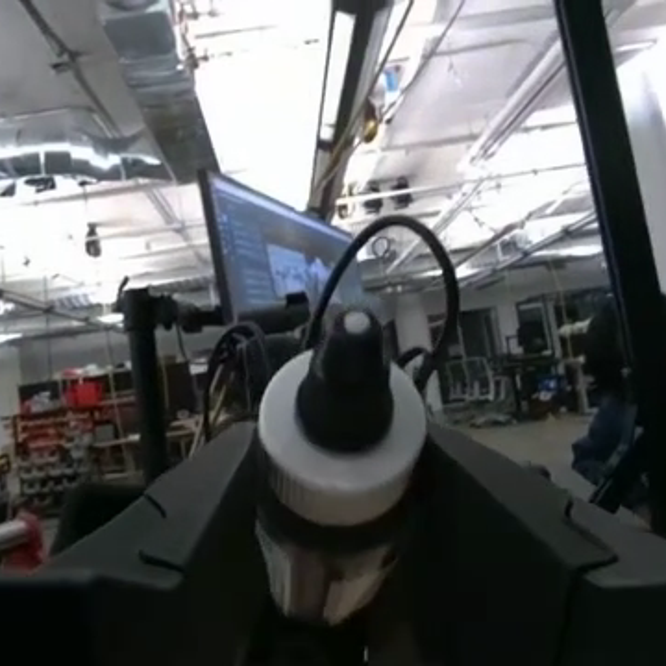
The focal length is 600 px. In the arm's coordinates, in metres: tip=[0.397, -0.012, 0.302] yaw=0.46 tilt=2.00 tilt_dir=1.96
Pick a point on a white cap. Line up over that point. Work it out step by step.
White cap: pixel (339, 483)
Spot straight below the gripper: (355, 539)
Gap right in the image ≈ -0.002 m
Gap up in the image ≈ -0.013 m (measured in the arm's xy plane; from this camera angle, the point appears above the landing spot)
Image right, in the arm's axes = (cos(yaw), sin(yaw)) = (cos(0.46), sin(0.46)) = (0.896, 0.444)
Image up, in the arm's axes = (-sin(yaw), cos(yaw)) = (-0.444, 0.896)
Move = gap right × image right + gap up × image up = -0.002 × (0.896, 0.444) + (-0.013) × (-0.444, 0.896) = (0.004, -0.013) m
Target = tip + move = (0.397, -0.012) + (0.004, -0.013) = (0.401, -0.025) m
Distance to move = √(0.004² + (-0.013)²) = 0.014 m
Lined up to begin with (within 0.02 m)? 0.014 < 0.02, so yes
